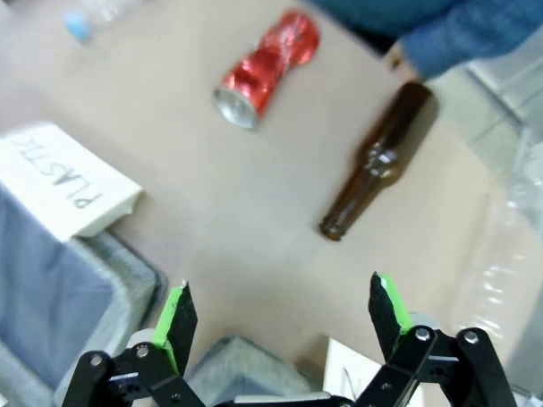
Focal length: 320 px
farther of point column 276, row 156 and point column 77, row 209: point column 276, row 156
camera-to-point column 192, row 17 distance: 0.332 m
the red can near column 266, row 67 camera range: 0.291 m
